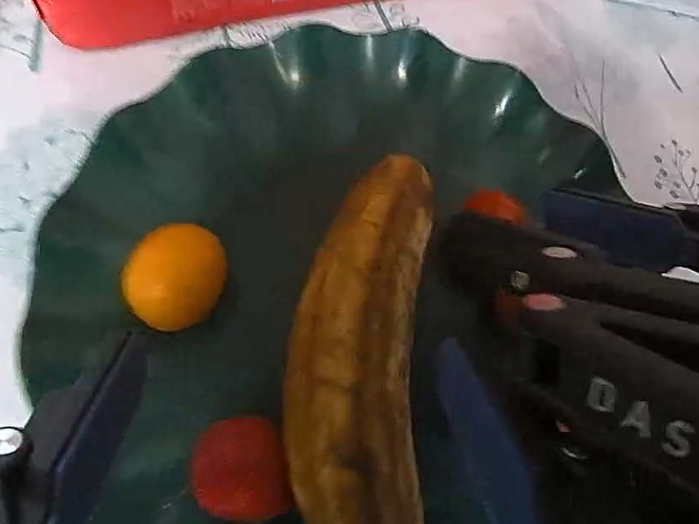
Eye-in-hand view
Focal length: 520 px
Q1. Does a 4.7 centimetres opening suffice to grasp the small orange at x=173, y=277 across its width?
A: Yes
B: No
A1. A

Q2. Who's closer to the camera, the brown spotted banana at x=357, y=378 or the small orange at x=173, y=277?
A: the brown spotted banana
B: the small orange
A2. A

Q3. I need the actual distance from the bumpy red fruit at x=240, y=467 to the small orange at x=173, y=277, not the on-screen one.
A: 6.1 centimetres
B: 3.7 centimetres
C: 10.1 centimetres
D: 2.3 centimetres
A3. A

